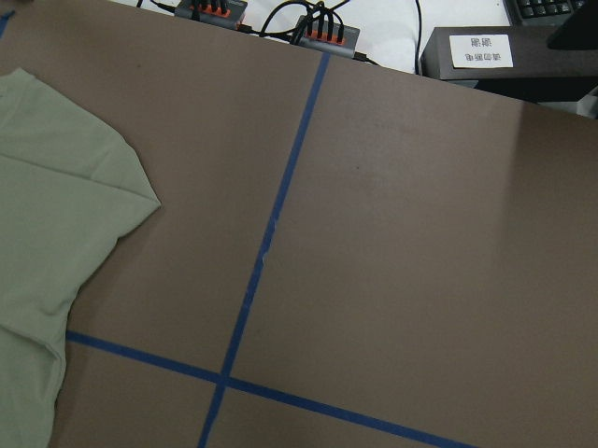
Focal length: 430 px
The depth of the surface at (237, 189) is 49 cm.
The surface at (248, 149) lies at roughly 50 cm from the camera.
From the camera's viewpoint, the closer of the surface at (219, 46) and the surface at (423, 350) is the surface at (423, 350).
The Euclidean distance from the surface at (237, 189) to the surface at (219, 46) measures 19 cm.
